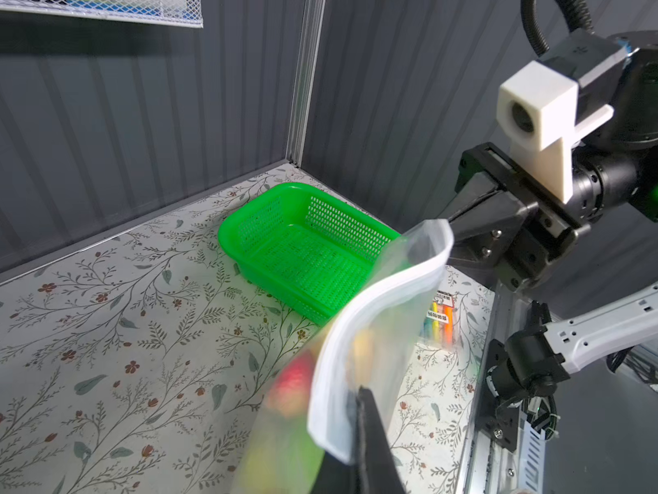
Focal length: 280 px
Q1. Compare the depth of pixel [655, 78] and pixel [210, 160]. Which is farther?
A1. pixel [210, 160]

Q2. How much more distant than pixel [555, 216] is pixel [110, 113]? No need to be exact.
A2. 0.33 m

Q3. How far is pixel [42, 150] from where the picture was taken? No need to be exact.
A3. 0.46 m

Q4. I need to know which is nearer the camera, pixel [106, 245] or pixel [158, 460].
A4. pixel [158, 460]

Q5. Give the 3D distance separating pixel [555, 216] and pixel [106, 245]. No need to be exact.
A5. 0.67 m

